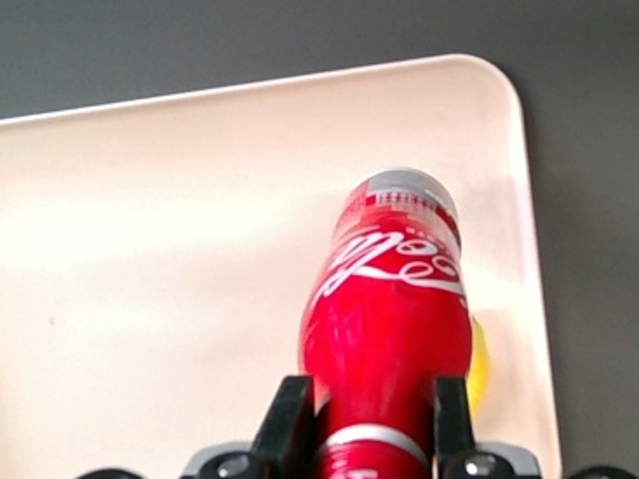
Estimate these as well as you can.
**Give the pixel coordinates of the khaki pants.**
The camera can't see the khaki pants from here.

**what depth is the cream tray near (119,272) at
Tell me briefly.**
I'd say 0.436 meters.

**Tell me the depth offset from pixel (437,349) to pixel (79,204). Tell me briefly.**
The gap is 0.283 meters.

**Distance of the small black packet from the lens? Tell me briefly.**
I don't see the small black packet anywhere in the frame.

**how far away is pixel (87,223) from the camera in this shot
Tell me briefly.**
Estimated at 0.437 meters.

